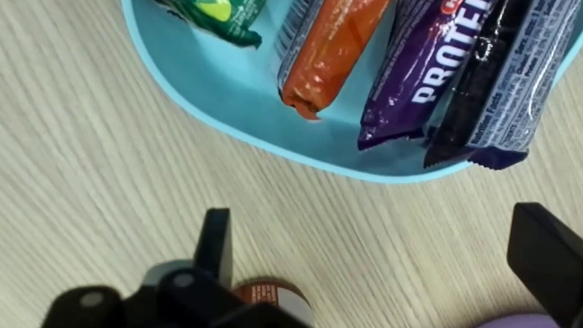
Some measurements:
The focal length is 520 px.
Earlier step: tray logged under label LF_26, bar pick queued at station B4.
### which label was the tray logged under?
LF_26

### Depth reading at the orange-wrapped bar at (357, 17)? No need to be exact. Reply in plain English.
It's 192 millimeters away.

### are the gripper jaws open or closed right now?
open

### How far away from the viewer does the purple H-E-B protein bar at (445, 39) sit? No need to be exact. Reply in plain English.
Its depth is about 204 millimeters.

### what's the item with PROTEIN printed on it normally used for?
eating as a snack

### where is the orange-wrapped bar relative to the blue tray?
The orange-wrapped bar is in the blue tray.

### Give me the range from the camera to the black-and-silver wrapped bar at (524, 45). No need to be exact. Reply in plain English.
About 199 millimeters from the camera.

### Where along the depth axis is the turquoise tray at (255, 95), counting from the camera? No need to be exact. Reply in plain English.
245 millimeters from the camera.

